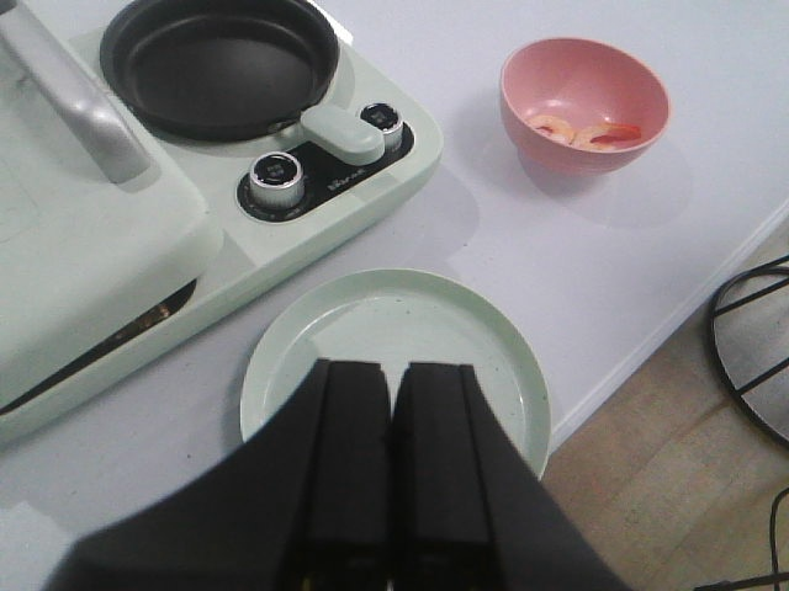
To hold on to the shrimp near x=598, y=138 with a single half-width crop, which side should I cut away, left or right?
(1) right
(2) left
(2) left
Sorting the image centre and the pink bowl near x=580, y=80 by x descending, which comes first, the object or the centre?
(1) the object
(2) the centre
(1) the object
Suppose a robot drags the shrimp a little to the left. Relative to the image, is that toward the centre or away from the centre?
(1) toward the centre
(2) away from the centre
(1) toward the centre
